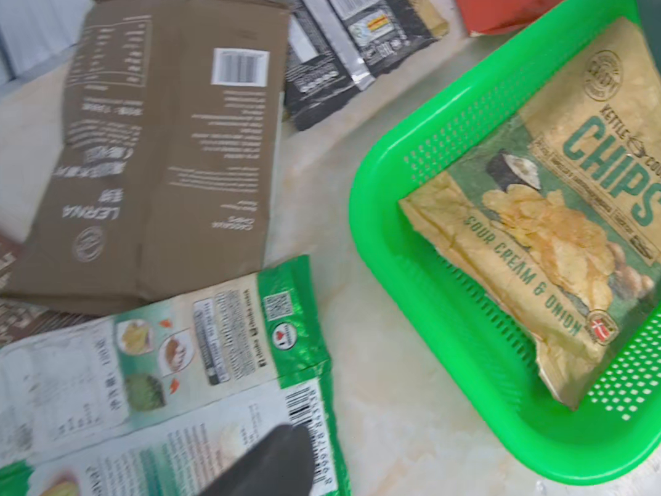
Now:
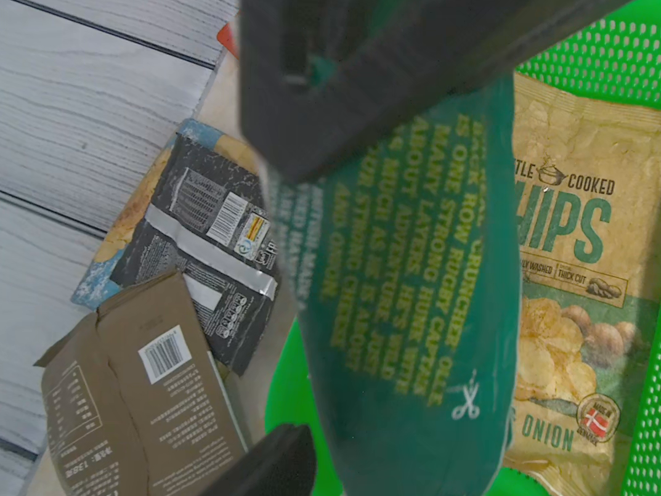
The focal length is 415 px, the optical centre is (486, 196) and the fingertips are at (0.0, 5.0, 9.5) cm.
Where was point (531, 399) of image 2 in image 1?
[559, 286]
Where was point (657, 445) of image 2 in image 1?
[638, 373]
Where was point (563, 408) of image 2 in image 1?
[579, 306]
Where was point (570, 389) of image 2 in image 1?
[589, 297]
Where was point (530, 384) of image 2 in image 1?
[562, 277]
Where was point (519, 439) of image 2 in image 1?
[539, 307]
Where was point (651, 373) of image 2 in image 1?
[648, 322]
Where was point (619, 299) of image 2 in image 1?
[650, 260]
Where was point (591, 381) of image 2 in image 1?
[606, 301]
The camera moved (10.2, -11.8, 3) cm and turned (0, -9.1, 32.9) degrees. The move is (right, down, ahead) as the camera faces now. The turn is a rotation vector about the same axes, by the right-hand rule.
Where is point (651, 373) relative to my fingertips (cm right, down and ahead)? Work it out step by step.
In image 1: (648, 322)
Lens distortion: small
Corrected for the turn = (648, 322) rotated by (0, 9.1, -32.9) degrees = (775, 196)
Shift in y = 196 - 373 = -177 px
Pixels from centre = 196 - 196 = 0 px
Depth = (focal length * move down - pixels from centre * move ahead) / shift = (415 * (-11.8) - 0 * 3) / (-177) = (-4897 - 0) / (-177) = -4897 / (-177) = 27.7 cm
Right of the camera: about 11.0 cm
Down from the camera: about 11.0 cm
From the fingertips = (right, down, depth) - fingertips = (11.0, 11.0, 27.7) - (0.0, 5.0, 9.5) = (11.0, 6.0, 18.2) cm
If I closed now, would that point be between the fingertips? no
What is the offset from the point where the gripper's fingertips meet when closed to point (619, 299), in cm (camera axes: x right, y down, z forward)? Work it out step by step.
In image 1: (650, 260)
Lens distortion: small
Corrected for the turn = (650, 260) rotated by (0, 9.1, -32.9) degrees = (738, 138)
Shift in y = 138 - 299 = -161 px
Pixels from centre = 138 - 196 = -58 px
Depth = (focal length * move down - pixels from centre * move ahead) / shift = (415 * (-11.8) - (-58) * 3) / (-161) = (-4897 - (-174)) / (-161) = -4723 / (-161) = 29.3 cm
Right of the camera: about 9.4 cm
Down from the camera: about 6.8 cm
From the fingertips = (right, down, depth) - fingertips = (9.4, 6.8, 29.3) - (0.0, 5.0, 9.5) = (9.4, 1.8, 19.8) cm
If I closed now, would that point be between the fingertips? no
